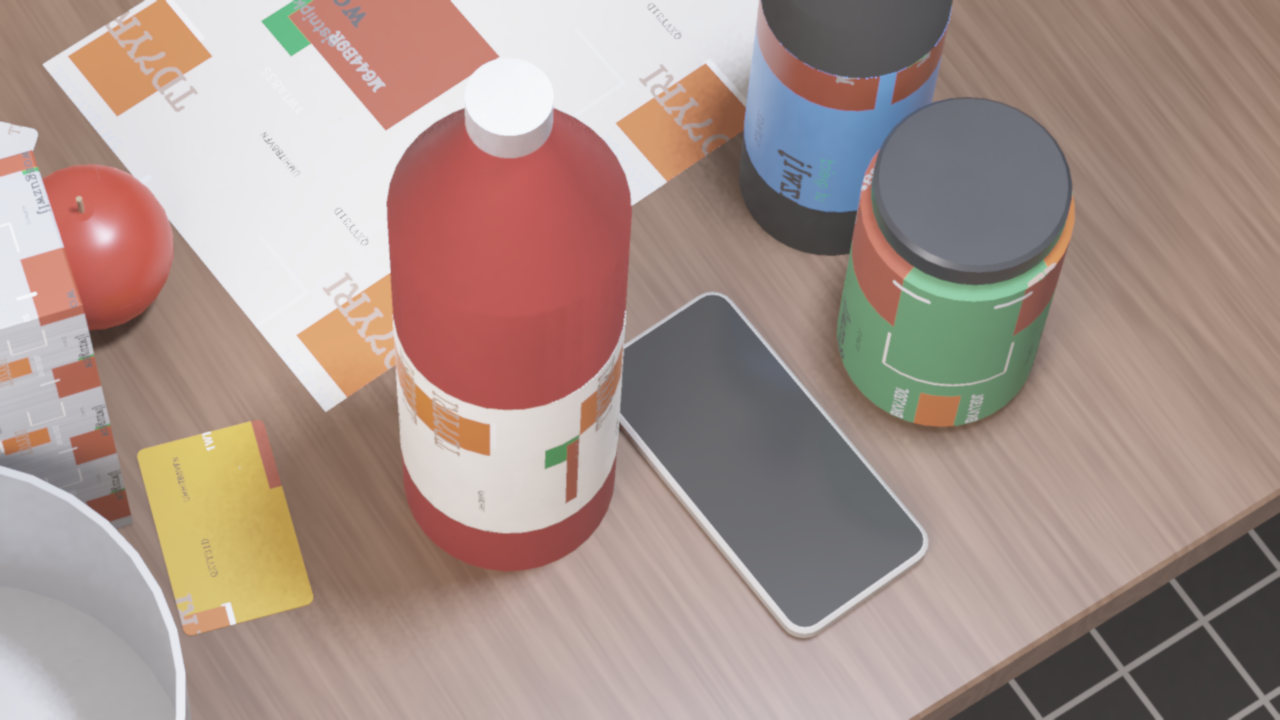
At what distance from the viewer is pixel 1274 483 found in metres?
1.522

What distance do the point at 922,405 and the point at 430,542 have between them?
0.691 ft

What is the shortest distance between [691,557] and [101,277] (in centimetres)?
26.7

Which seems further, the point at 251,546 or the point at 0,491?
the point at 251,546

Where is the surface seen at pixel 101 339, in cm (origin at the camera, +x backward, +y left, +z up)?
(-153.4, 22.6, 0.9)

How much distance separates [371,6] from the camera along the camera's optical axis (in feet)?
5.280

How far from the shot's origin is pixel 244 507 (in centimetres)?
150.2

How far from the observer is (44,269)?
4.341ft

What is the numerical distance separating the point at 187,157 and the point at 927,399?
1.109 ft

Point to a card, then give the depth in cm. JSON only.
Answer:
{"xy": [224, 527], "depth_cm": 149.7}

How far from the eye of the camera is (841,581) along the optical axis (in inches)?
58.57

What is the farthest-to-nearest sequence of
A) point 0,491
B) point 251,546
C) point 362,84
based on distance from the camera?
1. point 362,84
2. point 251,546
3. point 0,491

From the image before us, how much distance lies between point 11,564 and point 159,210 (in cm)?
16.1

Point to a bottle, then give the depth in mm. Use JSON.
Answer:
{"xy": [509, 322], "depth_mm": 1289}

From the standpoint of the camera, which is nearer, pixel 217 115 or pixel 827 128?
pixel 827 128

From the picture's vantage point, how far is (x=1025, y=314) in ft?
4.746

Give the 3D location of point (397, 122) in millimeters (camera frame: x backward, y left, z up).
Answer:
(-1584, 105, 103)

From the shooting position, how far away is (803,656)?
148.2 cm

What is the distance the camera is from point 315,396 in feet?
5.004
